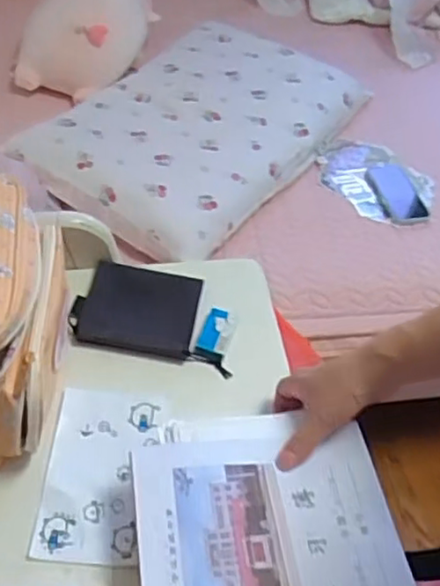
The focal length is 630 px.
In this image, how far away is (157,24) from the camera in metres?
1.347

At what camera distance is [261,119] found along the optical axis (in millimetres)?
1179

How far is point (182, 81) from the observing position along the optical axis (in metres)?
1.234

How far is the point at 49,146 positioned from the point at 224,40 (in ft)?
1.610

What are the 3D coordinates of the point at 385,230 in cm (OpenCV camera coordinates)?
(29.7, -11.7, 115.4)

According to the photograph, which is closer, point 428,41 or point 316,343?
point 316,343

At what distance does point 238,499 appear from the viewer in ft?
1.676

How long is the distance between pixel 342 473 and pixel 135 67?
1.059m

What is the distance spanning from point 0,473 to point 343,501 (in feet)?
0.950

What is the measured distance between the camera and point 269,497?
51.8 cm

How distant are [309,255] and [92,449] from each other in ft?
1.968

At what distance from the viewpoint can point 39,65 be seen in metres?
1.223

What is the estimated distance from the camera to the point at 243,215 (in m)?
1.079

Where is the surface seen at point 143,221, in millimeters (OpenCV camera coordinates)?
(-124, -118, 1017)

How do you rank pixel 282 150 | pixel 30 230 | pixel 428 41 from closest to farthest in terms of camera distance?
pixel 30 230
pixel 282 150
pixel 428 41

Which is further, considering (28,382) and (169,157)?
(169,157)

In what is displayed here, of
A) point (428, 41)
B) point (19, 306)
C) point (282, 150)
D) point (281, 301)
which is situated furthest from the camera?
point (428, 41)

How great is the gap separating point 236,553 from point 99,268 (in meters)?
0.339

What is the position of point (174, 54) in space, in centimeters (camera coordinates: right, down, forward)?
(-9.7, -51.5, 130.6)

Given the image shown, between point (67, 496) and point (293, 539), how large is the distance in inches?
7.66

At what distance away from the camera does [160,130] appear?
1.140 metres

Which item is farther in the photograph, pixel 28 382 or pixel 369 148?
pixel 369 148

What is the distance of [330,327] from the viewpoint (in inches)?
41.08
